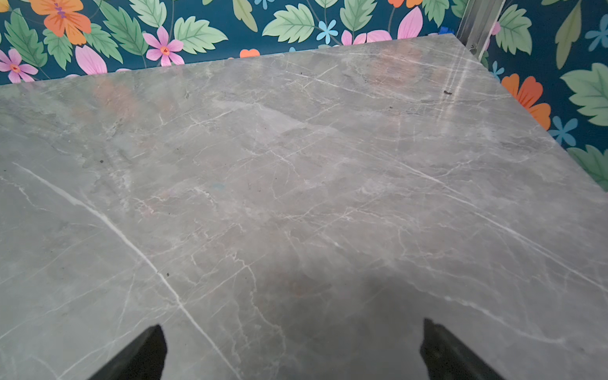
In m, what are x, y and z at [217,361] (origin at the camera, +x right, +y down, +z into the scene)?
(-0.052, 0.097, 0.156)

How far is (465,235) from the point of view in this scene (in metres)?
0.20

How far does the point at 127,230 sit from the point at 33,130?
233 millimetres

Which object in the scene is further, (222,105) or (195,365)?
(222,105)

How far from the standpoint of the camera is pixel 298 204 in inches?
8.82

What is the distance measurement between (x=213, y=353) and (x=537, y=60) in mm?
425

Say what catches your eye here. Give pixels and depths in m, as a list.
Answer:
- bench (266, 165): 0.253 m

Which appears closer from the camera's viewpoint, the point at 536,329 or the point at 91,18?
the point at 536,329

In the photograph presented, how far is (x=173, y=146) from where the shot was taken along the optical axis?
10.80 inches

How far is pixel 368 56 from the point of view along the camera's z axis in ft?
1.23

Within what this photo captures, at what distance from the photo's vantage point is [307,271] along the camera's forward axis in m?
0.19

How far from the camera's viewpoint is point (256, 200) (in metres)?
0.23

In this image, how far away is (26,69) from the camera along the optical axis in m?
0.38

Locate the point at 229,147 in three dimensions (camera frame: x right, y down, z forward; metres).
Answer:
(-0.078, -0.042, 0.270)

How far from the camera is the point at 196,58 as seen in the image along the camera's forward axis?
39.0 centimetres

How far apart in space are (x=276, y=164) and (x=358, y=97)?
13.5cm

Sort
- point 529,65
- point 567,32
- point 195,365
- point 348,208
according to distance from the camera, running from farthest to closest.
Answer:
point 529,65
point 567,32
point 348,208
point 195,365
